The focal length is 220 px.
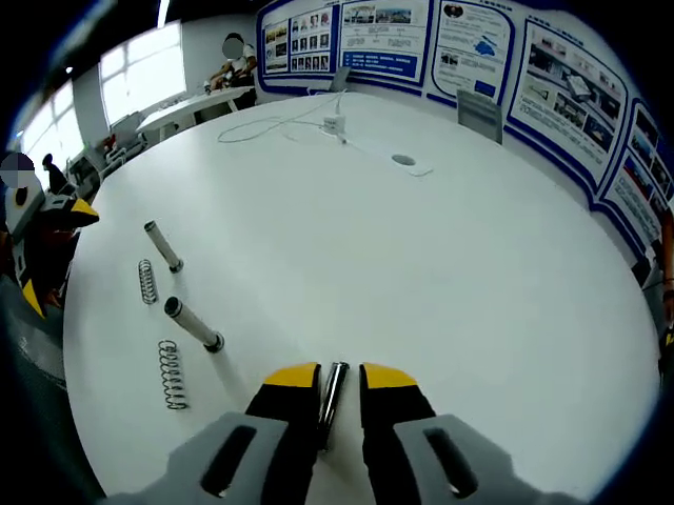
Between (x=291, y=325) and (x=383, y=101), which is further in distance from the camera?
(x=383, y=101)

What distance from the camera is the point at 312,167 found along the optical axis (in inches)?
11.74

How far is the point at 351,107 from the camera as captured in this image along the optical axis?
602mm

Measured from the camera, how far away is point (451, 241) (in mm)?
215

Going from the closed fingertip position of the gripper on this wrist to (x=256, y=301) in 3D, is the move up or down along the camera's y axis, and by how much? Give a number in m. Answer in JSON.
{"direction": "up", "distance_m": 0.030}

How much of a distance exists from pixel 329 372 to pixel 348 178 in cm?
23.8

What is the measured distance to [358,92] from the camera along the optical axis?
208.9cm

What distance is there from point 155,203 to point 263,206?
0.670 feet

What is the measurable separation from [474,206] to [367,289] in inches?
8.41

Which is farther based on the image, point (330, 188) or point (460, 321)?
point (330, 188)

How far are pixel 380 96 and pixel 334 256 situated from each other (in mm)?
2556

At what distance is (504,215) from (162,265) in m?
0.446

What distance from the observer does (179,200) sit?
24.9 centimetres

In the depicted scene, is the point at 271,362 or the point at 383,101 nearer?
the point at 271,362

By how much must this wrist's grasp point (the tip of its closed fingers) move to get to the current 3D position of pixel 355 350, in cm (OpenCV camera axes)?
(0.6, 0.0, 1.6)

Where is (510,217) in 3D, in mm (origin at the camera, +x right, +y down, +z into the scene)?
(257, -65, 261)

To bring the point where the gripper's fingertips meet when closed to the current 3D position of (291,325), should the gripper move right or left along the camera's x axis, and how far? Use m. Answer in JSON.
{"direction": "left", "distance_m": 0.040}

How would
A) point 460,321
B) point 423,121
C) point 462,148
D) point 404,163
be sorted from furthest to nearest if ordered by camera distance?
point 423,121 → point 462,148 → point 404,163 → point 460,321

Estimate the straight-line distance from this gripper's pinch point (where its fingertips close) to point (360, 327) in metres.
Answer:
0.032

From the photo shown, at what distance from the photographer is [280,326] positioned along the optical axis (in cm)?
15.0

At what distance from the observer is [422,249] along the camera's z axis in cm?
20.5

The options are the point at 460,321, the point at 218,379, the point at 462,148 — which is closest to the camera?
the point at 218,379

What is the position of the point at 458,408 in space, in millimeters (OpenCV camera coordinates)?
(81, 103, 112)

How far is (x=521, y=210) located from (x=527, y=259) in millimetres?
134

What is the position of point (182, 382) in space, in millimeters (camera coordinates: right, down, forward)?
(-115, 89, 112)

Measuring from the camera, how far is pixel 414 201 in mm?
257

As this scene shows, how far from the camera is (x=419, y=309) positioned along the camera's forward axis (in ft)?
0.536
